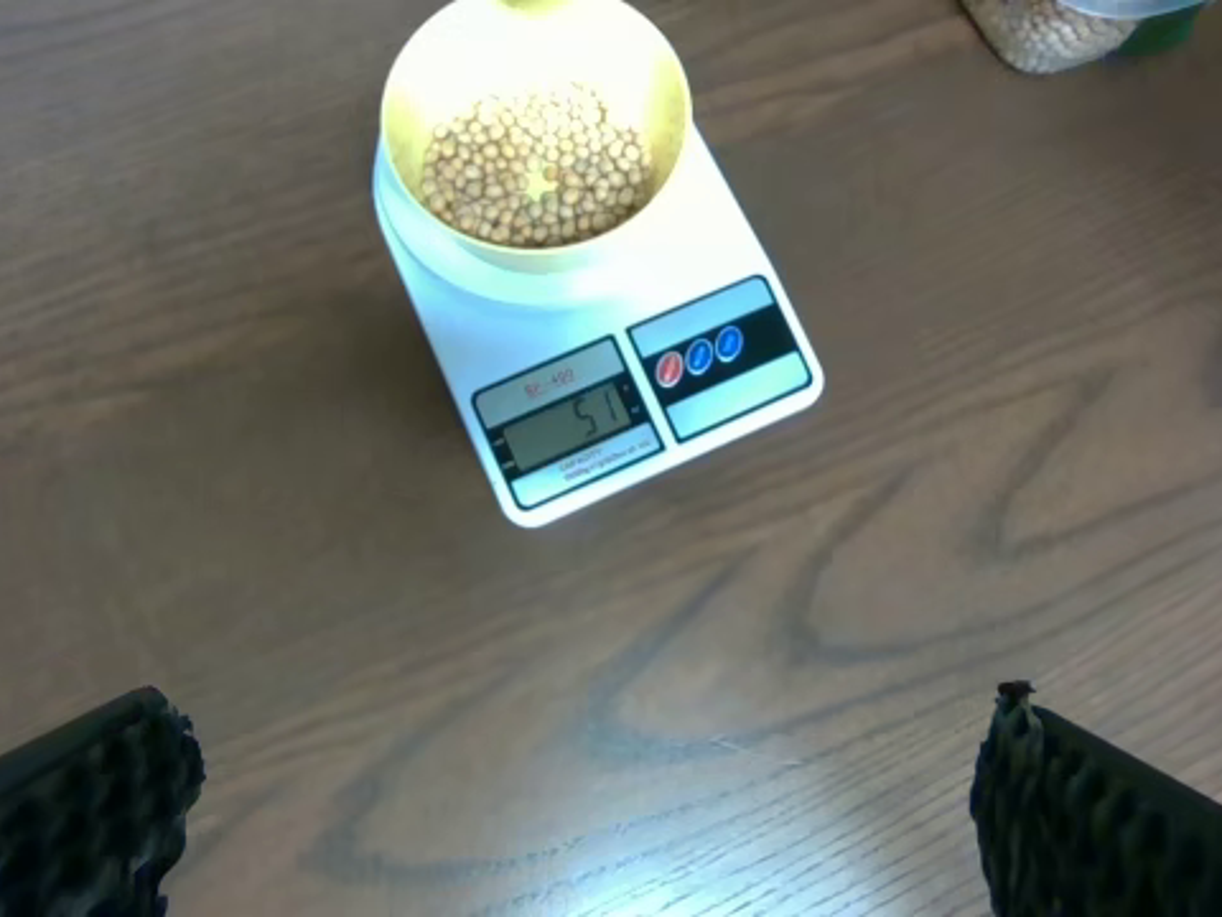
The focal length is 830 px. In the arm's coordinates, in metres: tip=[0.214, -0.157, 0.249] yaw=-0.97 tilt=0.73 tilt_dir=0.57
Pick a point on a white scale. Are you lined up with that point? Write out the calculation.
White scale: at (625, 360)
Going straight down, the gripper lands at: (575, 708)
Gap right in the picture ~ 0.020 m
Gap up in the picture ~ 0.144 m
Picture right, in the arm's axes = (cos(yaw), sin(yaw)) = (cos(-0.97), sin(-0.97)) = (0.565, -0.825)
Picture up, in the arm's axes = (-sin(yaw), cos(yaw)) = (0.825, 0.565)
Move = gap right * picture right + gap up * picture up = 0.020 * (0.565, -0.825) + 0.144 * (0.825, 0.565) = (0.130, 0.065) m
Goal = tip + move = (0.214, -0.157) + (0.130, 0.065) = (0.344, -0.092) m
Distance to move = sqrt(0.130**2 + 0.065**2) = 0.145 m
Lined up (within 0.02 m)? 0.145 >= 0.02, so no
